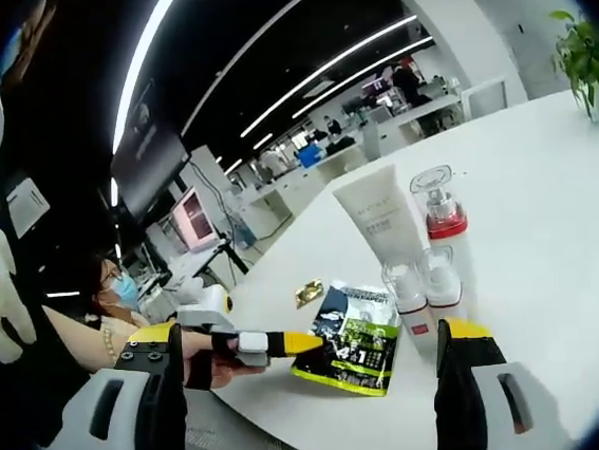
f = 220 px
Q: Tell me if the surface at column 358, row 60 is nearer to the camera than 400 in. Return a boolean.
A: True
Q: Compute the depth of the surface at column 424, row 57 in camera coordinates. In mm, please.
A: About 3558 mm.
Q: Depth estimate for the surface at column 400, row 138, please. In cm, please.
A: About 210.1 cm.
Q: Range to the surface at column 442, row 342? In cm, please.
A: About 7.9 cm.
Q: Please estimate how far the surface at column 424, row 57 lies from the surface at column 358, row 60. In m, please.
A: About 1.644 m.
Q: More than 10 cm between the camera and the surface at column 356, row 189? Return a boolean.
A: True
